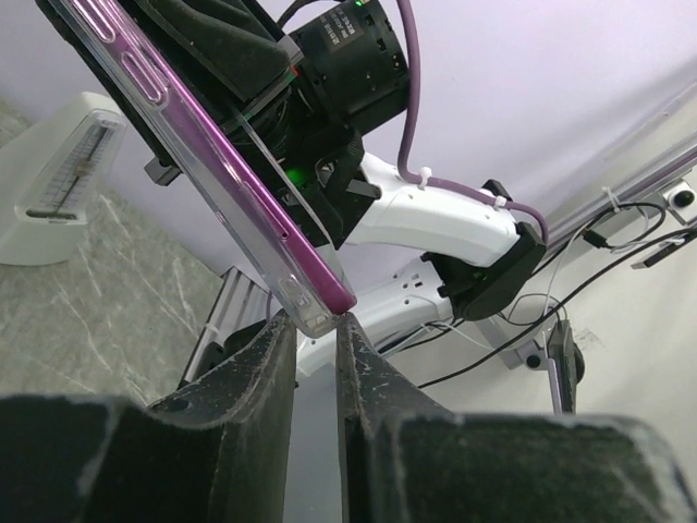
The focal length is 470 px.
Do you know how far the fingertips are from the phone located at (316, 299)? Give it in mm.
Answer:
The phone located at (316, 299) is 17 millimetres away.
